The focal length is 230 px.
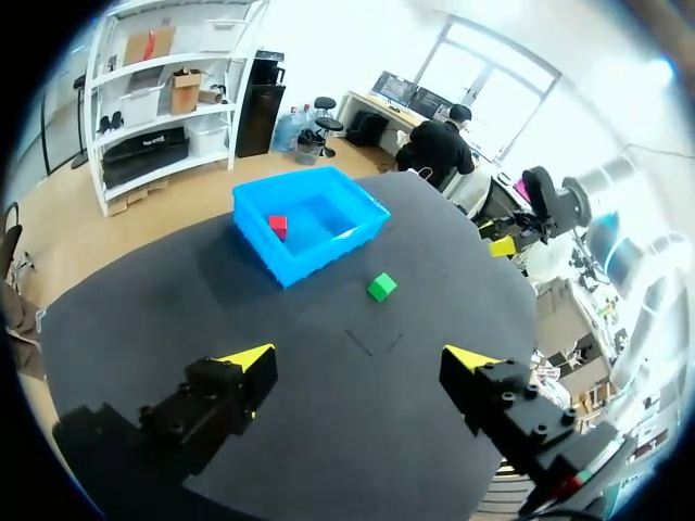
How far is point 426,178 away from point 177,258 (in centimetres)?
197.8

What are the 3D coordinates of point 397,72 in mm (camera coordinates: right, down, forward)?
(555, -2680, 2288)

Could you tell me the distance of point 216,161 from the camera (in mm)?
1500

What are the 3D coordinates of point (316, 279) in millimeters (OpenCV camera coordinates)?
(-63, 21, 344)

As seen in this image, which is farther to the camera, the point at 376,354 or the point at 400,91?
the point at 400,91

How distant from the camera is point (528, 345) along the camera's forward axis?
0.456 meters

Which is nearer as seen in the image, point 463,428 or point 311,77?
point 463,428

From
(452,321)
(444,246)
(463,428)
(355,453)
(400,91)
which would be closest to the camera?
(355,453)

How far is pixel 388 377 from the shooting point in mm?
286

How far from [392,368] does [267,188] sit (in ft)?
1.120

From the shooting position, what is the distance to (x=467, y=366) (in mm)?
79

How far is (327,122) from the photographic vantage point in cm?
193.1

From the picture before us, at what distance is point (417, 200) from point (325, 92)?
6.929ft

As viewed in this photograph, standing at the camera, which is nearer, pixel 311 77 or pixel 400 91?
pixel 311 77

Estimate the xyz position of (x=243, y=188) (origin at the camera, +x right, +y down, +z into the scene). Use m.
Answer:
(-0.173, -0.117, 0.302)

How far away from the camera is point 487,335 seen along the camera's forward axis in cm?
41.6

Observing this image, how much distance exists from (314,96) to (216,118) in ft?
3.449

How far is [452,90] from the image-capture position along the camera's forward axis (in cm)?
236.1

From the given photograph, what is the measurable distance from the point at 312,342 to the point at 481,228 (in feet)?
1.106

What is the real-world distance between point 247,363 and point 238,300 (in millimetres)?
221

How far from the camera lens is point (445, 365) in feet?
0.324

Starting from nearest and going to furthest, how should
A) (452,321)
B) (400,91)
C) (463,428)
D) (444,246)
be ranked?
(463,428) < (452,321) < (444,246) < (400,91)

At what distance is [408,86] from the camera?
2.145m
